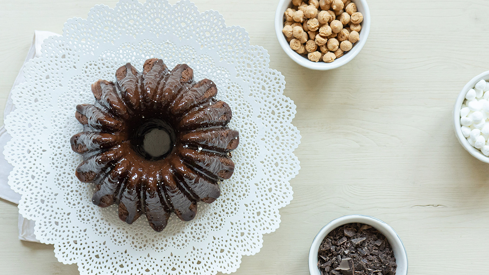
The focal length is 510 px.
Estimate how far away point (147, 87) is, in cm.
46.4
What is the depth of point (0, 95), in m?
0.596
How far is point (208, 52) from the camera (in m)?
0.497
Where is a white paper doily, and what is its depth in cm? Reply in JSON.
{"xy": [104, 225], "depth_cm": 49.9}
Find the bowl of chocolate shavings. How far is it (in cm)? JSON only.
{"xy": [358, 263], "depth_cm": 55.0}
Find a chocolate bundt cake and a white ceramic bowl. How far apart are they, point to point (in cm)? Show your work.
Chocolate bundt cake: pixel (130, 135), depth ≈ 48.7 cm
White ceramic bowl: pixel (396, 252), depth ≈ 54.6 cm
Difference in the image plane ≈ 30.2 cm
Depth difference = 54.6 - 48.7 = 5.9 cm
Total distance = sqrt(difference in the image plane^2 + depth difference^2) = sqrt(30.2^2 + 5.9^2) = 30.8 cm
